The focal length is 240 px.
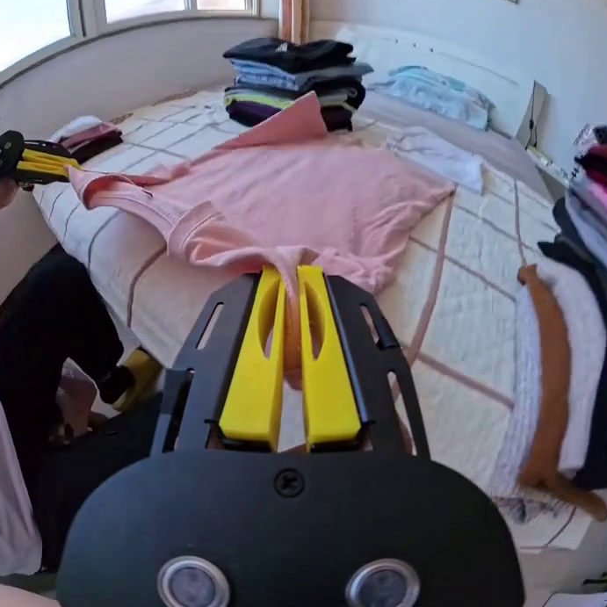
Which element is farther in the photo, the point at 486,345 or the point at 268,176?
the point at 268,176

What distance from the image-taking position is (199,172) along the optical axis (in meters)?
0.47

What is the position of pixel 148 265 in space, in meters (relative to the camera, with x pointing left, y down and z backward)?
(0.239, -0.058, -0.332)

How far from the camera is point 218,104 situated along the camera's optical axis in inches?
32.82

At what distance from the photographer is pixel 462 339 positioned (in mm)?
287

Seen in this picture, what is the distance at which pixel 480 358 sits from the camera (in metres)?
0.27

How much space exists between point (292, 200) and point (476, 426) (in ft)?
1.45

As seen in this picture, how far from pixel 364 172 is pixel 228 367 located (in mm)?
549

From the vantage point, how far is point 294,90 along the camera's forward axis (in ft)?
1.74

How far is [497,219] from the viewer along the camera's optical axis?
469 millimetres

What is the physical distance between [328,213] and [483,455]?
1.374ft

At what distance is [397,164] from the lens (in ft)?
1.81

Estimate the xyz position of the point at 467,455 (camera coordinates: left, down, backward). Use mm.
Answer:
(-186, 171, -210)

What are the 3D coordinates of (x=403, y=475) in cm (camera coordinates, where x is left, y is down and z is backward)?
(-2.3, 4.0, -4.6)

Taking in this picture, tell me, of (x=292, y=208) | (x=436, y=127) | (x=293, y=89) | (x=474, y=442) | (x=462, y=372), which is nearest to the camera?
(x=474, y=442)

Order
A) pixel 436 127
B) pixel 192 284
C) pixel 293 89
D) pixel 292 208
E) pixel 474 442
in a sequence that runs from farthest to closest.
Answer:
pixel 436 127 > pixel 293 89 > pixel 292 208 > pixel 192 284 > pixel 474 442

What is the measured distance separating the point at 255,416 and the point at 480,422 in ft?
0.97

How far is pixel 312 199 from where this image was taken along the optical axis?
1.385ft

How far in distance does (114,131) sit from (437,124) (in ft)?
4.67

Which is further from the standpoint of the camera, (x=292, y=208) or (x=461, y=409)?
(x=292, y=208)

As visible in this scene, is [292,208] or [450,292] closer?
[450,292]

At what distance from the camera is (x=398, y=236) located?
1.258 feet

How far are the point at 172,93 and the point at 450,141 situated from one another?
153.3 centimetres
